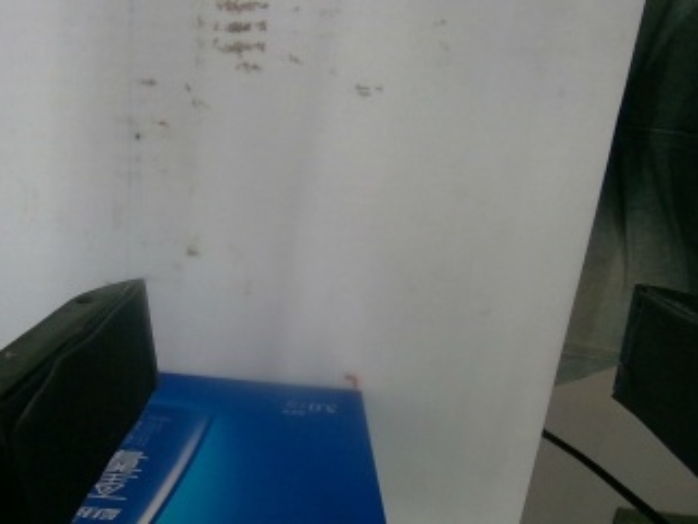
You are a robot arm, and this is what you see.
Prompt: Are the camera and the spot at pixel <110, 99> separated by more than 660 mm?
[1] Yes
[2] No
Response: 2

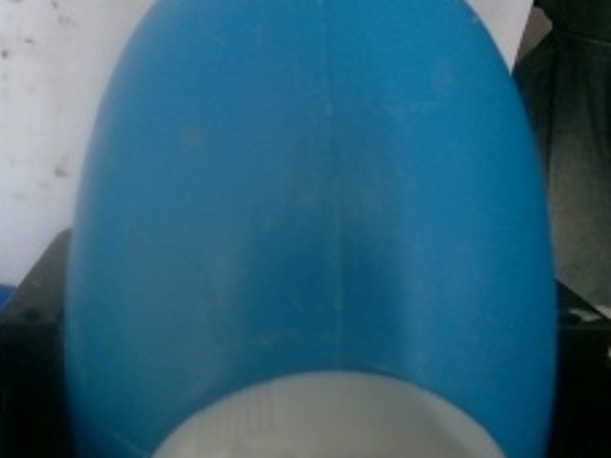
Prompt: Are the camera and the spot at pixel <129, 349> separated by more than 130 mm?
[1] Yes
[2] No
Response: 2

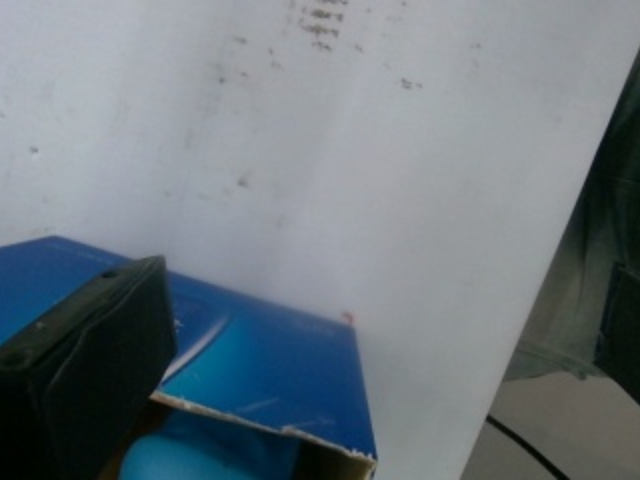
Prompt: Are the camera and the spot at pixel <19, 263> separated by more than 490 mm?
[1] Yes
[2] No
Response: 2

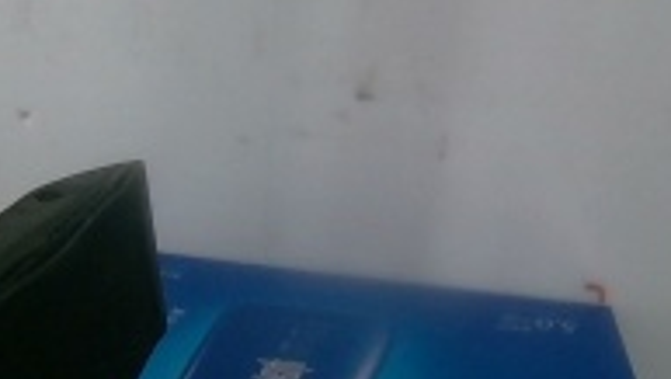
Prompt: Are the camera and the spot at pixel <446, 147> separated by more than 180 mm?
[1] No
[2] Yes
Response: 2

